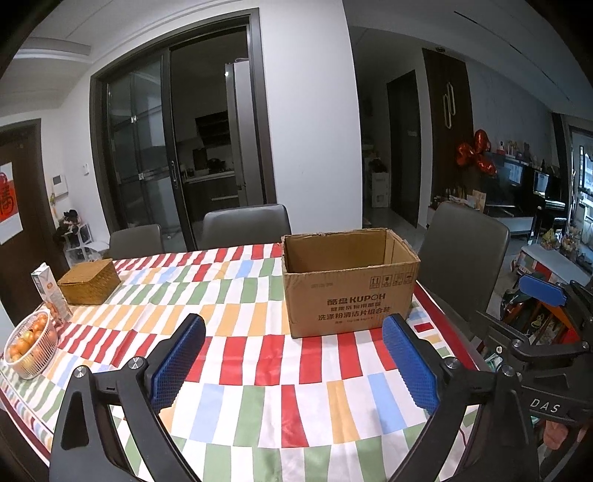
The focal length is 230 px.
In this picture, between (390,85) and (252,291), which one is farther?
(390,85)

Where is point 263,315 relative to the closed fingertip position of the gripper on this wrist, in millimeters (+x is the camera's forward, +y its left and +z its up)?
(347, 65, -102)

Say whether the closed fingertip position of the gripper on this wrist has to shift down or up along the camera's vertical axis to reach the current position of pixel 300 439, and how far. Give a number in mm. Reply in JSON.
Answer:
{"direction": "down", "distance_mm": 218}

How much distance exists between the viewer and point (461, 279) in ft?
2.161

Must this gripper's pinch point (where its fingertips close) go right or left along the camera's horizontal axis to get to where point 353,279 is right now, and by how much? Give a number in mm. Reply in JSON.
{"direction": "right", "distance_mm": 93}

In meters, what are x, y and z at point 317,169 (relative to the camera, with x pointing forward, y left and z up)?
(1.419, -0.155, 0.540)

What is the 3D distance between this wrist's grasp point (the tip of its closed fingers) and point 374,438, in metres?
0.257

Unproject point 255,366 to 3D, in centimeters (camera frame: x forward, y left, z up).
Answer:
(35.6, 6.7, -19.7)

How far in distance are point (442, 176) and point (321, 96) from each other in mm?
1762

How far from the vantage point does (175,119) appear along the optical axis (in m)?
2.930

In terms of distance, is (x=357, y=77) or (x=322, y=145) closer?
(x=322, y=145)

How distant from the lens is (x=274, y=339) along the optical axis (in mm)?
413

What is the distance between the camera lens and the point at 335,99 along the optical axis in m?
1.204

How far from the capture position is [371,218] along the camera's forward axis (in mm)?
3130

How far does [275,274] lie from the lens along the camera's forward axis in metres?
0.625

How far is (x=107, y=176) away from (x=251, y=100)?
140.8 centimetres

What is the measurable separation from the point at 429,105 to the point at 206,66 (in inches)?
115.33

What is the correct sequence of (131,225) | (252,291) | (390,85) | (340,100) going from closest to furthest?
(252,291)
(340,100)
(131,225)
(390,85)

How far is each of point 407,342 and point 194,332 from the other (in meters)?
0.100

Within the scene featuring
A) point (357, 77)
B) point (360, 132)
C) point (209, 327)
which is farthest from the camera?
point (357, 77)

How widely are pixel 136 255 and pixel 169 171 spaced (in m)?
0.905

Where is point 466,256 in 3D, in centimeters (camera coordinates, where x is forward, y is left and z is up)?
(64.3, -61.8, -1.5)

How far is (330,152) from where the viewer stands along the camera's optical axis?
1370 mm

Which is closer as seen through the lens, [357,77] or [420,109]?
[420,109]

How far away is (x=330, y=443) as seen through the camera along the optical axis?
0.220 metres

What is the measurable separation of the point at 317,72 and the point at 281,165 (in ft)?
2.263

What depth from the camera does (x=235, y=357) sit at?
0.375 meters
